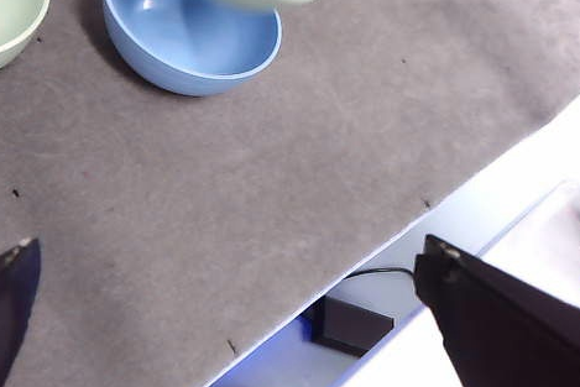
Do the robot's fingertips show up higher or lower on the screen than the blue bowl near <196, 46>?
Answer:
The robot's fingertips are lower in the image.
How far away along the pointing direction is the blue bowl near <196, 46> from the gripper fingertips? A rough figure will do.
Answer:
34 centimetres forward.
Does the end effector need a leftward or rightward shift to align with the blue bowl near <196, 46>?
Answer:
Looks like left.
